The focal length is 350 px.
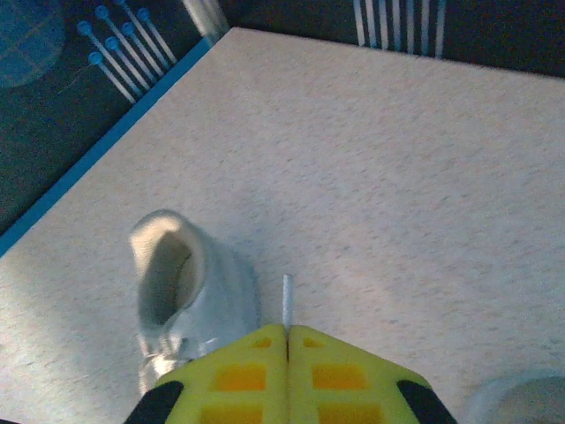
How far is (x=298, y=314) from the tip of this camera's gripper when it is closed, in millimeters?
228

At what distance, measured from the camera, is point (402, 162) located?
36.1cm

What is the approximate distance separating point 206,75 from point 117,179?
0.739ft

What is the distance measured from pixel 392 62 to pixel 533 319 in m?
0.338

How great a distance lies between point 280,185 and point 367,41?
0.817 feet

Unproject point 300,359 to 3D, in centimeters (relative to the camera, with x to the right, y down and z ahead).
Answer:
(0.3, 3.0, 7.1)

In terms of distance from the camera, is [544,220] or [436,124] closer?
[544,220]

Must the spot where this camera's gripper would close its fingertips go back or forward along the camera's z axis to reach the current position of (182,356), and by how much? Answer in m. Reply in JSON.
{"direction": "forward", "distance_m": 0.126}

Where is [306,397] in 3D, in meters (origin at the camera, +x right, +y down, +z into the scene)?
(0.004, 0.031, 0.058)

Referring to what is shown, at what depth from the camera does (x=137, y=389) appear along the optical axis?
12.86 inches

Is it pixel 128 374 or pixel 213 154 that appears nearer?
pixel 128 374

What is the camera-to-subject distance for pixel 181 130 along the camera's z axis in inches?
20.41

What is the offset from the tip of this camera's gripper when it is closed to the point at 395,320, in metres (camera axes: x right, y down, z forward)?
(0.091, 0.052, 0.191)

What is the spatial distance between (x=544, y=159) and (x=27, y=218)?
691 mm

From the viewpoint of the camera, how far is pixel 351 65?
46.6 cm

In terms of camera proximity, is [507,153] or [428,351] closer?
[428,351]

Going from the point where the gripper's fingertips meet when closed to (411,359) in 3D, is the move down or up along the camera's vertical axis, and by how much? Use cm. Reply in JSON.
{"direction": "down", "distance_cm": 7.6}

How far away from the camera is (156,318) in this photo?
260 mm

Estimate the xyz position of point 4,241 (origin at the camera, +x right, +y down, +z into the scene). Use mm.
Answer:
(-437, 41, 536)

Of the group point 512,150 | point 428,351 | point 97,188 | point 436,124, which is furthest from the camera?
point 97,188

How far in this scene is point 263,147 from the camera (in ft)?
1.445

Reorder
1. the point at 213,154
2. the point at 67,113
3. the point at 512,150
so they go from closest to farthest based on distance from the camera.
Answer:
the point at 512,150 → the point at 213,154 → the point at 67,113

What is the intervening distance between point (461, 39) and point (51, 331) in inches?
22.78

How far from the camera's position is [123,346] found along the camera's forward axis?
35.6 centimetres

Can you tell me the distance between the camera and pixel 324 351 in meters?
0.075

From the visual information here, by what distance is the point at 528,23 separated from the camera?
334mm

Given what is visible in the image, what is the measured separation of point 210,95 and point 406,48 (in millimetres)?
291
